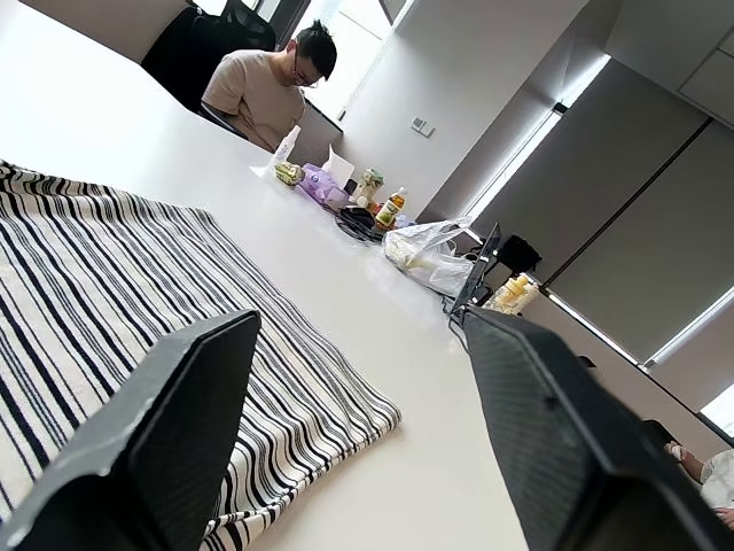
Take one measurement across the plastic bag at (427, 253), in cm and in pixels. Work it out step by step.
Real size ≈ 16.8 cm
Opposite edges: (426, 224), (429, 287)
Size in the image = √((429 - 426)² + (287 - 224)²) = 63 px
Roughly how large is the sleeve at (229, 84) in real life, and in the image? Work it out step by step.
Real size ≈ 21.5 cm
Opposite edges: (218, 108), (241, 60)
Size in the image = √((241 - 218)² + (108 - 60)²) = 53 px
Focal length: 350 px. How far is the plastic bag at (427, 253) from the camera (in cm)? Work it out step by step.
Depth = focal length × real size / size in the image = 350 × 16.8 / 63 = 93.3 cm
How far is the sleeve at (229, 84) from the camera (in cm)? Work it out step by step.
Depth = focal length × real size / size in the image = 350 × 21.5 / 53 = 142.0 cm
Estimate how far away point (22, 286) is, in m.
0.187
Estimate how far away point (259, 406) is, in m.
0.225
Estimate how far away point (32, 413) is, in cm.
14.5
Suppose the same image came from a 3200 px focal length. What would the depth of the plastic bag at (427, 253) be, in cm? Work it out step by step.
Depth = focal length × real size / size in the image = 3200 × 16.8 / 63 = 853.3 cm
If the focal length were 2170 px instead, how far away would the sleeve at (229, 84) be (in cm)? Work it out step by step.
Depth = focal length × real size / size in the image = 2170 × 21.5 / 53 = 880.3 cm
